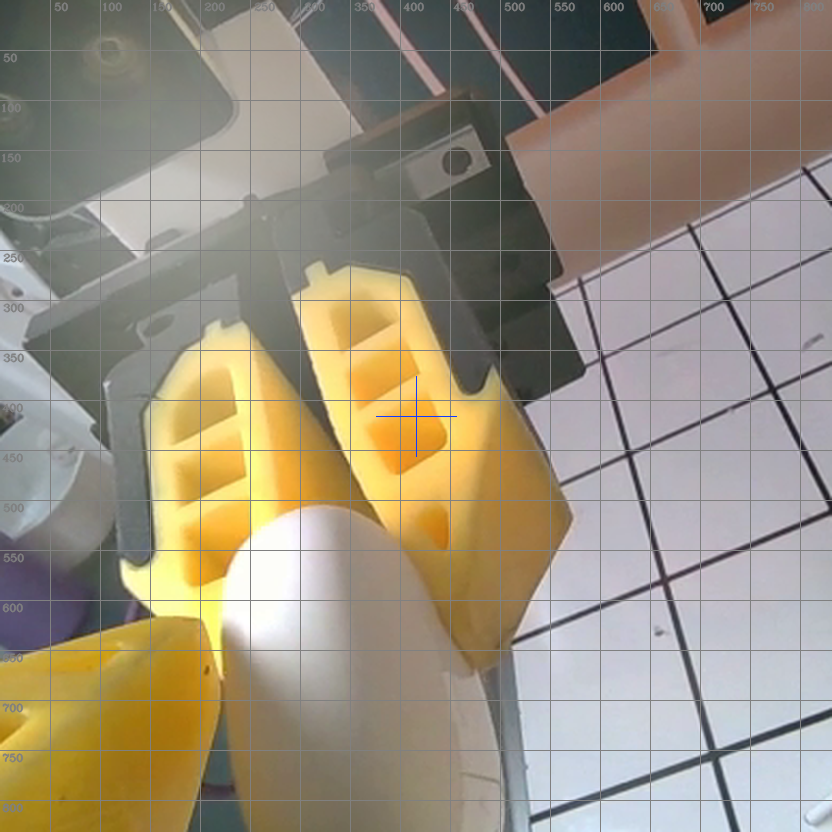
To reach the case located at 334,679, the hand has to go left.
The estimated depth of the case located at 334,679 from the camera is 8.8 centimeters.
